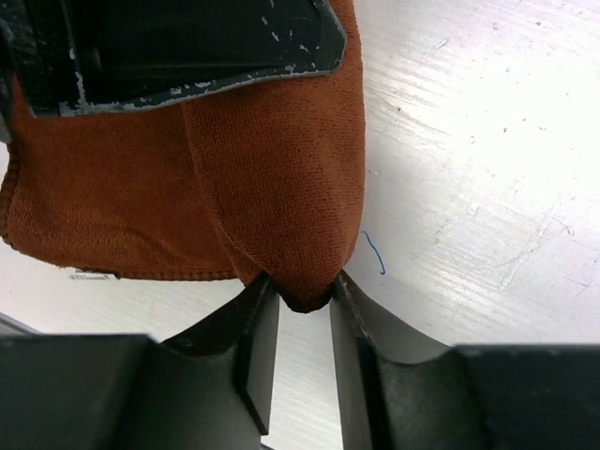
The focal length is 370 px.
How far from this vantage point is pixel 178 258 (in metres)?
0.186

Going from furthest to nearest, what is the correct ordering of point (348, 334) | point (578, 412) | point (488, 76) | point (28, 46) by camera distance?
point (488, 76) → point (348, 334) → point (28, 46) → point (578, 412)

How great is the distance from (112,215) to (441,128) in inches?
6.41

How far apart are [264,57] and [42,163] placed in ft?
0.475

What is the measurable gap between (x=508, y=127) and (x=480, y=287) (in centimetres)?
7.3

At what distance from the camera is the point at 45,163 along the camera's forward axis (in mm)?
182

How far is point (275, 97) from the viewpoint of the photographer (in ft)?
0.389

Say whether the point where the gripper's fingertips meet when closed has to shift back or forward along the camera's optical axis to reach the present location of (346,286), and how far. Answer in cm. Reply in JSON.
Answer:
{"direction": "back", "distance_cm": 3.1}

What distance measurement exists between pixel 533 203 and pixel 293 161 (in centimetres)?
11.2

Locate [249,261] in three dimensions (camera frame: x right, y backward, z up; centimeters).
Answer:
(-2.2, -14.2, -1.2)

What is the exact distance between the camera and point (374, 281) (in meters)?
0.183

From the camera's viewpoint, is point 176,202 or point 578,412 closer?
point 578,412

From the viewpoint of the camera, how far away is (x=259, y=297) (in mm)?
106

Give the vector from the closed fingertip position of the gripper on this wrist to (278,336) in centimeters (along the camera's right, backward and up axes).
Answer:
(-1.4, -4.9, -3.9)

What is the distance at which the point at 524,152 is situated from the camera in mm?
158

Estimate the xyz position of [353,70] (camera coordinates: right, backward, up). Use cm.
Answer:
(1.7, -13.3, 5.8)

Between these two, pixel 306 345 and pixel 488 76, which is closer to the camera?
pixel 488 76

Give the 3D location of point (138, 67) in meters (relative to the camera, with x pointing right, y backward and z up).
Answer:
(-0.039, -0.084, 0.037)

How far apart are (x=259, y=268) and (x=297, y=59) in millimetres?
74

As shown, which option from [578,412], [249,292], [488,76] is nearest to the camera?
[578,412]

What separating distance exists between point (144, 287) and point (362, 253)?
124 millimetres

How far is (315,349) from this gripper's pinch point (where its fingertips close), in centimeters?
6.6

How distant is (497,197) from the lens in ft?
0.538

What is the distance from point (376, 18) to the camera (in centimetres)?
15.7

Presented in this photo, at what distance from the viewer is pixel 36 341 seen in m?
0.034

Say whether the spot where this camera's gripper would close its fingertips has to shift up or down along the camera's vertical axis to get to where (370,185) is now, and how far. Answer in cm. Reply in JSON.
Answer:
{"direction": "up", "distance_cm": 3.9}

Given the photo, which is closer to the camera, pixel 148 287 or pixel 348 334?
pixel 348 334
